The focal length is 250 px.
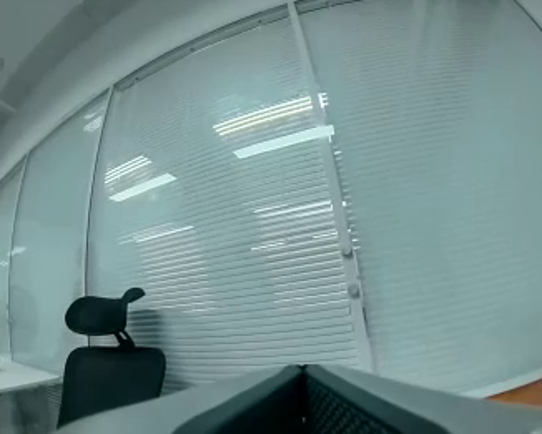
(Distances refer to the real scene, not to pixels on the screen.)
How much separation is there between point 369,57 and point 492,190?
0.615m

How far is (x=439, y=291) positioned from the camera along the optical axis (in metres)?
0.552

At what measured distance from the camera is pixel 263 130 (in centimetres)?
83.5

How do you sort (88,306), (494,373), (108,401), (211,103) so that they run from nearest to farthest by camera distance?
(494,373) < (108,401) < (88,306) < (211,103)

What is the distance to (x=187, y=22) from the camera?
1.174 m

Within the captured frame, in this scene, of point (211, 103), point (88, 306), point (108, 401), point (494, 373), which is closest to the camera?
point (494, 373)

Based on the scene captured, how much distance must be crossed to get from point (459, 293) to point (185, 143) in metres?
1.035

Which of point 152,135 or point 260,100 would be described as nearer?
point 260,100

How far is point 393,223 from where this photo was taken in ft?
2.085

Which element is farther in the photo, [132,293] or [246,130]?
[246,130]

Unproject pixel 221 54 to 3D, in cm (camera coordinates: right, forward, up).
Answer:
(-22.7, 102.5, 73.4)

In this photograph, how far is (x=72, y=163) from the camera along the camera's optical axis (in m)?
1.215

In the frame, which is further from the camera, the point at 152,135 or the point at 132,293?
the point at 152,135

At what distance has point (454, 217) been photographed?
1.915 feet

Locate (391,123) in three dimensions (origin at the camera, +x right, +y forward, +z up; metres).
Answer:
(0.368, 0.704, 0.293)

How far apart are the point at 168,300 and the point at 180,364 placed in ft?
0.725

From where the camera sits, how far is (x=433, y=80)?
69.3cm

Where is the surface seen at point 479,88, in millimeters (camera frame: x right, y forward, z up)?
(684, 633, 442)

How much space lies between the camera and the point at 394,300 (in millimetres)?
585

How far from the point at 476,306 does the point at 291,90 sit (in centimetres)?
88.9

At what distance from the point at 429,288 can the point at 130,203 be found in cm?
109.1

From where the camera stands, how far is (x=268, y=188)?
773mm

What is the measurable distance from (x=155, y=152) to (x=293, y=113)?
58.2cm
